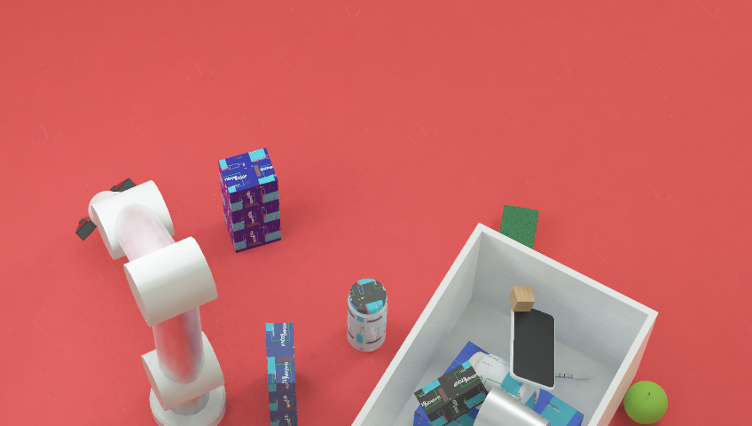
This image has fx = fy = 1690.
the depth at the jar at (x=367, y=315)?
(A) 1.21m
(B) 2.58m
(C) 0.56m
B
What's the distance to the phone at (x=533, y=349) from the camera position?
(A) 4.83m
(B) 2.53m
B
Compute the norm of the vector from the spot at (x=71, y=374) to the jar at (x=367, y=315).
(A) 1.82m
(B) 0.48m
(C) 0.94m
B
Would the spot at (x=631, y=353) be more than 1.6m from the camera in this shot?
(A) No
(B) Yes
B
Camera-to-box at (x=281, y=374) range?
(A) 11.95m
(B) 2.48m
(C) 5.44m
B
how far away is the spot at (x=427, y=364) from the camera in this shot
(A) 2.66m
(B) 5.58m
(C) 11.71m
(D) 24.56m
A
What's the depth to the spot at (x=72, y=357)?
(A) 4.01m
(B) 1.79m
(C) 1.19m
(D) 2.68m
D
